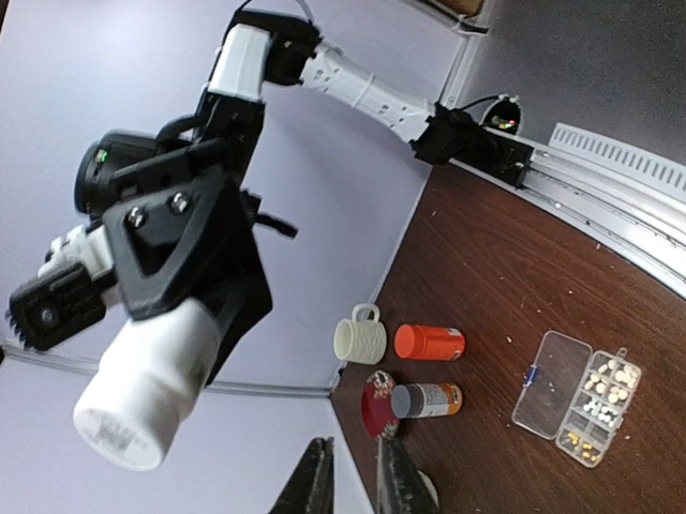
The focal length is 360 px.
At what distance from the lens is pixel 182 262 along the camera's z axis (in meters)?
0.107

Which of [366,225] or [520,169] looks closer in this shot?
[520,169]

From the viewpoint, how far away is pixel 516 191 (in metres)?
0.510

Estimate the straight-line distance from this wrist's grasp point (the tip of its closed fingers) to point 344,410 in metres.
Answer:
0.861

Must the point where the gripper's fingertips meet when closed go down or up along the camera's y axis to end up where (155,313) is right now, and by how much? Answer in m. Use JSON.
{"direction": "up", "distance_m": 0.040}

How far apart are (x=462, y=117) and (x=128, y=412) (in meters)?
0.533

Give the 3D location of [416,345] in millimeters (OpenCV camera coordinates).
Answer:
(93, 113, 515)

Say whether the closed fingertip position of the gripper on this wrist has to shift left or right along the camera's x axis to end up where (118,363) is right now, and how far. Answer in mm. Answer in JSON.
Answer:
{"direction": "left", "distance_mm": 61}

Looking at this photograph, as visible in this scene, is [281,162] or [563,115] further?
[281,162]

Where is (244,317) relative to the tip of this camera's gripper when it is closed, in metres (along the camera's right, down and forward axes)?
(-0.048, -0.032, 0.057)

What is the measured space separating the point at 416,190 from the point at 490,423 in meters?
0.532

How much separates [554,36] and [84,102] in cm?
84.0

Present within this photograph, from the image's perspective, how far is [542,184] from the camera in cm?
46.2

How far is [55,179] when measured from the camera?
543mm

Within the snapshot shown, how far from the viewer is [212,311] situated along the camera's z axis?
0.513 feet

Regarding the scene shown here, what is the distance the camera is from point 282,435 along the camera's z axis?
2.775 feet

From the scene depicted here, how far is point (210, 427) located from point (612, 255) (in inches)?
35.03

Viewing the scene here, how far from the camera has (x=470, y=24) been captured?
618 mm

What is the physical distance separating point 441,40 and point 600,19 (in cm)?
36.2

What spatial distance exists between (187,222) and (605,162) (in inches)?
18.32

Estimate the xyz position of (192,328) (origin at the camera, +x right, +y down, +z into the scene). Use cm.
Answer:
(-4.6, 1.7, 9.6)

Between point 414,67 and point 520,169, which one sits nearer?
point 520,169

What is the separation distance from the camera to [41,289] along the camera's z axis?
0.133m

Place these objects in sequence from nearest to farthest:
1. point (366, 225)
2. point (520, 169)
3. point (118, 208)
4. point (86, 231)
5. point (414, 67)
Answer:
point (118, 208) → point (86, 231) → point (520, 169) → point (414, 67) → point (366, 225)

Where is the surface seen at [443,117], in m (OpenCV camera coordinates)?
(0.128, -0.214, 0.471)

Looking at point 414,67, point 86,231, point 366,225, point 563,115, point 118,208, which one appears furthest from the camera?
point 366,225

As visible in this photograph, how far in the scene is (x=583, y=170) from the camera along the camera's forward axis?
1.308 feet
